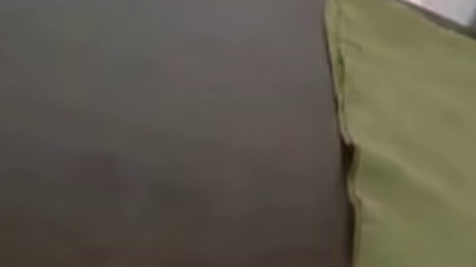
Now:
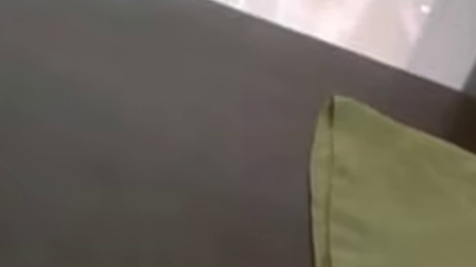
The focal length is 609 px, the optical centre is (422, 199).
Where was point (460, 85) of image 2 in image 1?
[466, 21]
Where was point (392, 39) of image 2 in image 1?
out of view
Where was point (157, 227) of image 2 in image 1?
[238, 83]
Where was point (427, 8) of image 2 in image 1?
out of view
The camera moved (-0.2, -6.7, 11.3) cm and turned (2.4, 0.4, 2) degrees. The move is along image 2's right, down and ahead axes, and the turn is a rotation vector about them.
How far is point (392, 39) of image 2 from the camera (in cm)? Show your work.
Match in image 1: out of view, so can't triangulate
Depth ≈ 73.0 cm
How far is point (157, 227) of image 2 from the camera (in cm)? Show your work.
Match in image 1: (238, 83)
Lens distortion: small
Corrected for the turn = (238, 83) rotated by (-2.4, -0.4, -2) degrees = (231, 116)
Shift in y = 116 − 227 = -111 px
Pixels from centre = 116 − 199 = -83 px
Depth = (focal length × move down − pixels from centre × move ahead) / shift = (609 × (-6.7) − (-83) × 11.3) / (-111) = (-4080.3 − (-937.9)) / (-111) = -3142.4 / (-111) = 28.3 cm
